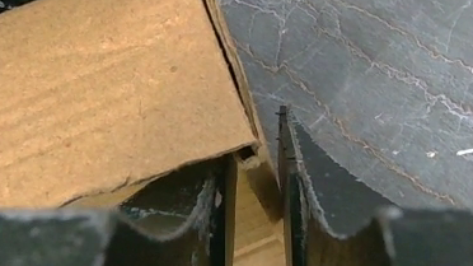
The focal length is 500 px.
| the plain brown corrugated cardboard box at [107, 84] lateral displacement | Left: 2.6cm. |
